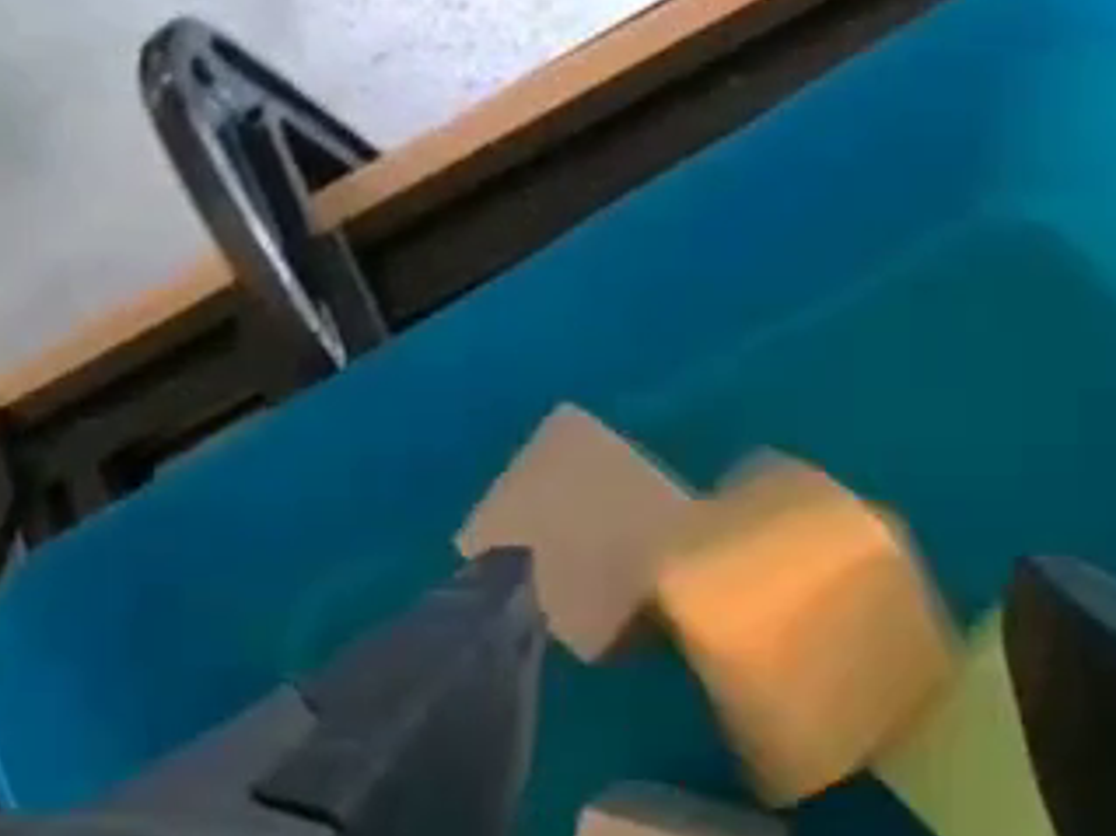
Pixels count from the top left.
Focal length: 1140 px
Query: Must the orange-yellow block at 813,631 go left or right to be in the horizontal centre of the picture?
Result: left
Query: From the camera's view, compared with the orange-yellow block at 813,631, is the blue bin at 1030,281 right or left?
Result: right
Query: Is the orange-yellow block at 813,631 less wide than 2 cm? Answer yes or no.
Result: no
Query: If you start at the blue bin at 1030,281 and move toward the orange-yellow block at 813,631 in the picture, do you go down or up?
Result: down
